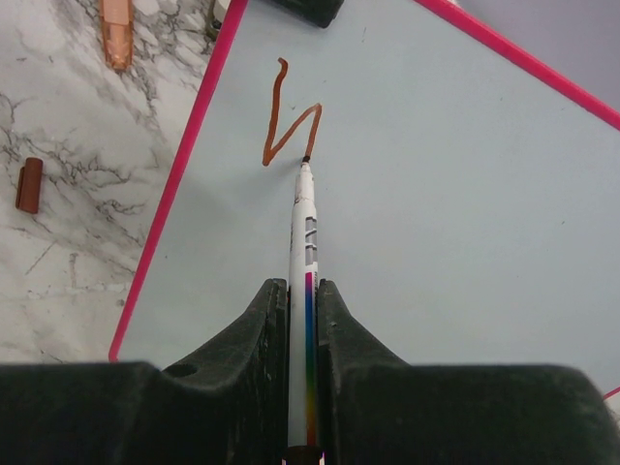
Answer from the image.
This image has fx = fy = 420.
> What depth would a depth sensor at the camera report for point <172, 232>?
0.221 meters.
> Tell me the distance from the viewpoint to point <517, 80>.
0.179 meters.
> distance camera point <497, 291>
0.271 meters.
